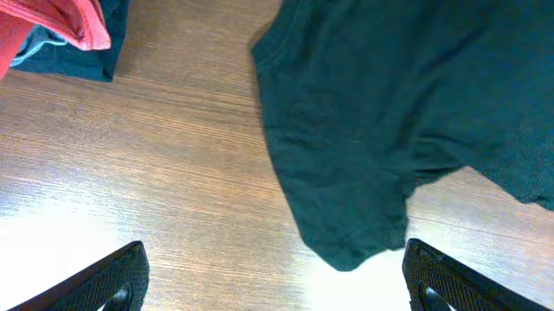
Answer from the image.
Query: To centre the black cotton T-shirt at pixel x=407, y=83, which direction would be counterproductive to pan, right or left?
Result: left
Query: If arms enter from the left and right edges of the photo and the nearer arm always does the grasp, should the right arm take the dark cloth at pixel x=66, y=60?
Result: no
